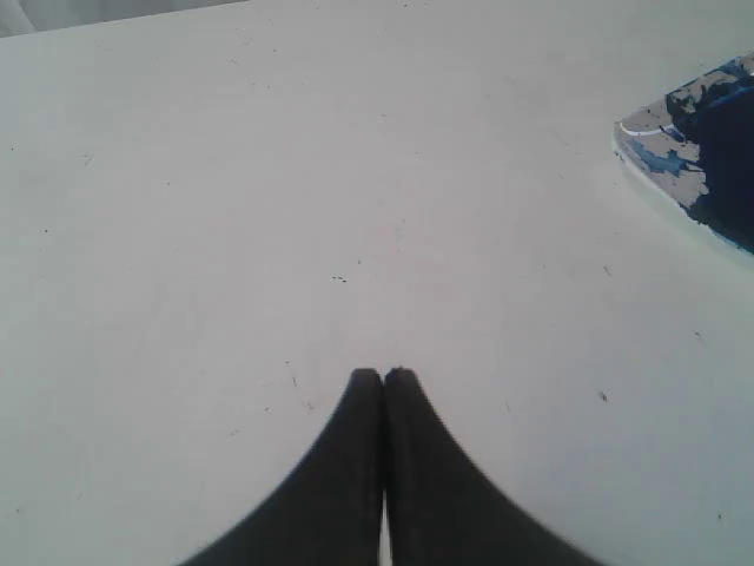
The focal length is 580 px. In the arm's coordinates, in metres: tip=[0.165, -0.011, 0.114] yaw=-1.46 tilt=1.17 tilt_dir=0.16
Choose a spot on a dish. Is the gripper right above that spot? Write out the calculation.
Dish: pixel (679, 153)
Going straight down, the gripper lands: below the picture
Error right in the picture ≈ 0.166 m
Error up in the picture ≈ 0.224 m
Picture right, in the arm's axes = (cos(yaw), sin(yaw)) = (cos(-1.46), sin(-1.46)) = (0.111, -0.994)
Picture up, in the arm's axes = (-sin(yaw), cos(yaw)) = (0.994, 0.111)
Move = error right * picture right + error up * picture up = 0.166 * (0.111, -0.994) + 0.224 * (0.994, 0.111) = (0.241, -0.140) m
Target = tip + move = (0.165, -0.011) + (0.241, -0.140) = (0.406, -0.151) m
Length of the move = sqrt(0.241^2 + (-0.140)^2) = 0.279 m
Lined up (within 0.02 m)? 0.279 >= 0.02, so no
